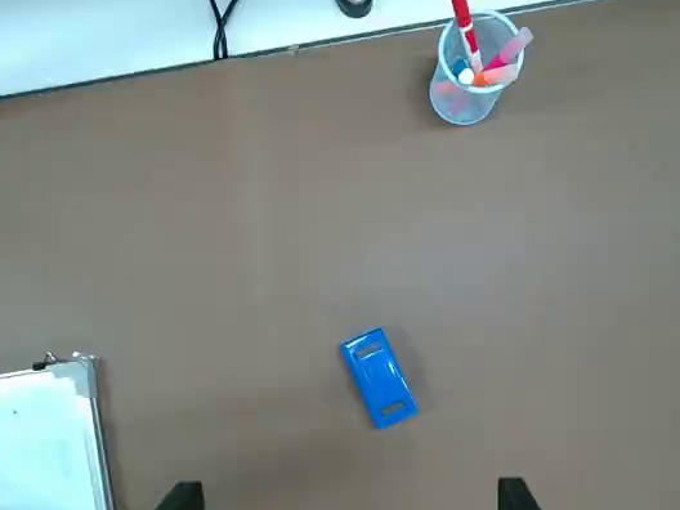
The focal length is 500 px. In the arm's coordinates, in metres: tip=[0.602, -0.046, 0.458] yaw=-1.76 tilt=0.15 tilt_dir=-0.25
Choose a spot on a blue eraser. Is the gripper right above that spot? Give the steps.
Blue eraser: at (368, 353)
Where the gripper would land: (373, 369)
Error right in the picture ≈ -0.005 m
Error up in the picture ≈ 0.018 m
Picture right, in the arm's axes = (cos(yaw), sin(yaw)) = (cos(-1.76), sin(-1.76)) = (-0.188, -0.982)
Picture up, in the arm's axes = (-sin(yaw), cos(yaw)) = (0.982, -0.188)
Move = error right * picture right + error up * picture up = -0.005 * (-0.188, -0.982) + 0.018 * (0.982, -0.188) = (0.019, 0.002) m
Goal = tip + move = (0.602, -0.046) + (0.019, 0.002) = (0.621, -0.044) m
Distance to move = sqrt(0.019^2 + 0.002^2) = 0.019 m
Lined up (within 0.02 m)? 0.019 < 0.02, so yes
